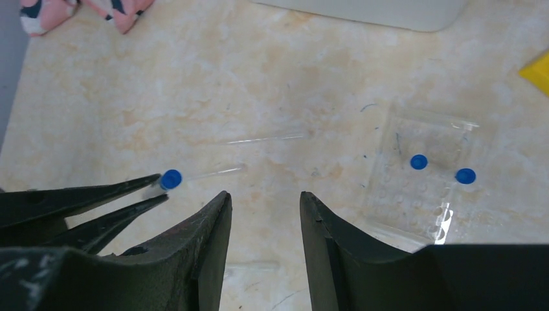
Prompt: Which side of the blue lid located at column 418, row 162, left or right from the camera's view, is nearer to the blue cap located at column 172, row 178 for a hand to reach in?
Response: left

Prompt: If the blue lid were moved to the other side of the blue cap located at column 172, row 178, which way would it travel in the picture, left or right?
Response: left

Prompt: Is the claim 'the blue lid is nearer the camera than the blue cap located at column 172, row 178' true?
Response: no

